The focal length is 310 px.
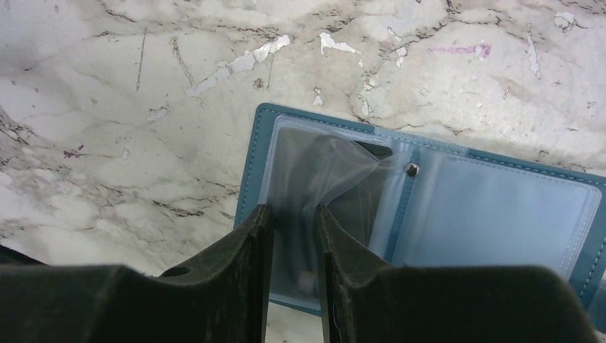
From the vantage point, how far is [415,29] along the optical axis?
0.456 ft

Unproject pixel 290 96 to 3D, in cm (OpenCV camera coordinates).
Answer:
(-0.7, -3.8, 15.2)

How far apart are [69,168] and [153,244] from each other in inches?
2.57

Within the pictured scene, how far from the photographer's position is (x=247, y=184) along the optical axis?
16.2cm

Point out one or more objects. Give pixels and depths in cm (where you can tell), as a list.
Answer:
- dark card (367, 196): 15.0 cm
- clear pocket panel (321, 161)
- teal-blue card holder (494, 215): 14.3 cm

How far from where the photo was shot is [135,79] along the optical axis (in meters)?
0.163

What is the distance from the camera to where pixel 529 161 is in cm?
14.0

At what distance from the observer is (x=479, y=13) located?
0.134 m

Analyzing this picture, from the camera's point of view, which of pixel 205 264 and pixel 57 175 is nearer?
pixel 205 264

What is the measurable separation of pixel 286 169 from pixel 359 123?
4.2 centimetres

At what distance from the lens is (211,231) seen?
0.170 metres

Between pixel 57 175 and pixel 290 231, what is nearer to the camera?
pixel 290 231

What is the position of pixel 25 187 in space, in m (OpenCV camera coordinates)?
(-0.168, 0.009, 0.184)

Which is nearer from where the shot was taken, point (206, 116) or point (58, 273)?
point (58, 273)

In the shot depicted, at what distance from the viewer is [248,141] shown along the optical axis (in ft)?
0.521

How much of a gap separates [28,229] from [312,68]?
19.7 centimetres

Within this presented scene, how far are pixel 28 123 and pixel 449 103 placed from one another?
229 mm

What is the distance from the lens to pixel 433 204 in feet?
0.477
